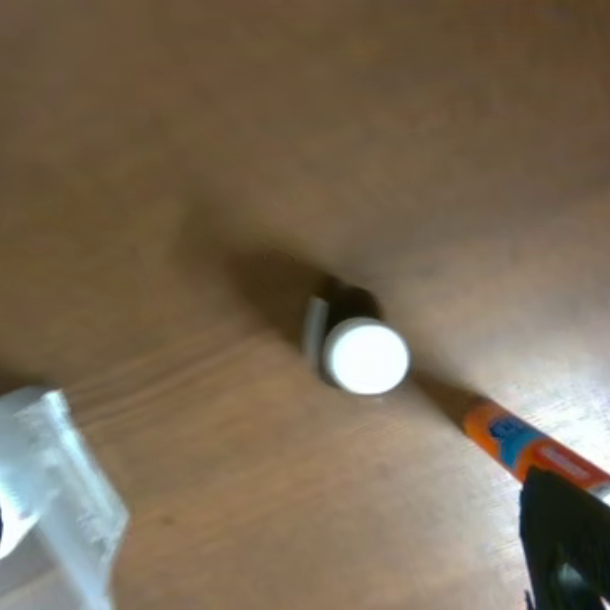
Q: Please work out how wide the white cap @ [366, 349] is. Use inches.
A: 1.4 inches.
Q: Camera-to-white cap @ [366, 349] range, in inches?
A: 9.0 inches.
Q: What is the distance between the camera and the orange tube @ [512, 441], in inches?
A: 11.1 inches.
